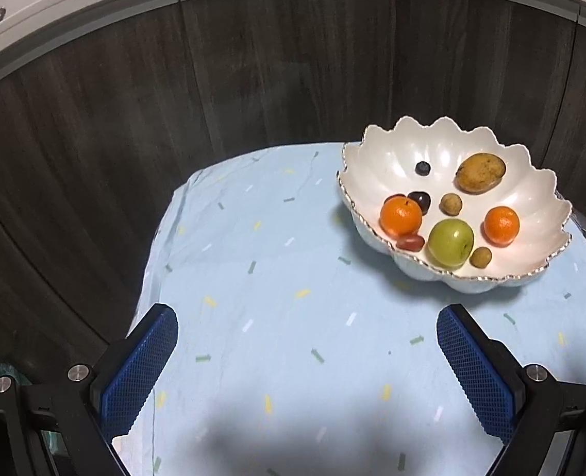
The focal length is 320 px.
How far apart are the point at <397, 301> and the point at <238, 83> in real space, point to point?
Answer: 41 cm
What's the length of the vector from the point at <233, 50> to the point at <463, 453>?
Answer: 57 cm
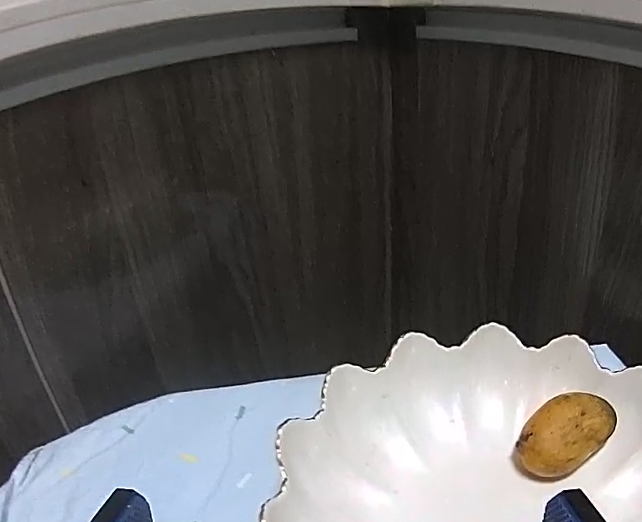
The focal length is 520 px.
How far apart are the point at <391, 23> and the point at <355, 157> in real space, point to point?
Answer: 16 cm
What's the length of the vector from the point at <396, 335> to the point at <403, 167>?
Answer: 25 cm
